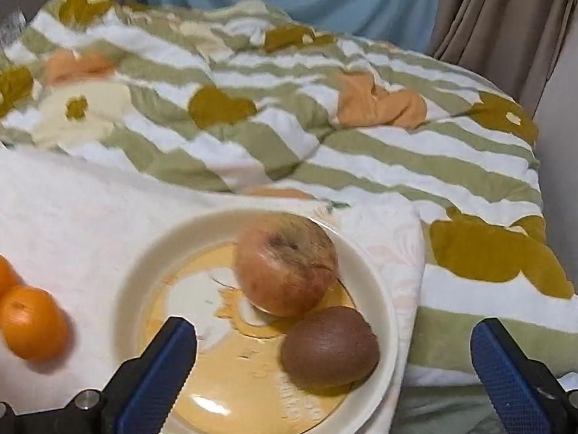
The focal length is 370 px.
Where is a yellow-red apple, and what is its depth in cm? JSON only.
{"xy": [286, 273], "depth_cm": 21.9}
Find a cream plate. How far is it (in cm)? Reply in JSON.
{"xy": [152, 258], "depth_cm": 25.3}
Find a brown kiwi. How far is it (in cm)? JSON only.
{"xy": [330, 347], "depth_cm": 21.3}
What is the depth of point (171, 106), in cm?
69.7
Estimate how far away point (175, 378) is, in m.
0.09
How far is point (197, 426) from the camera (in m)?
0.20
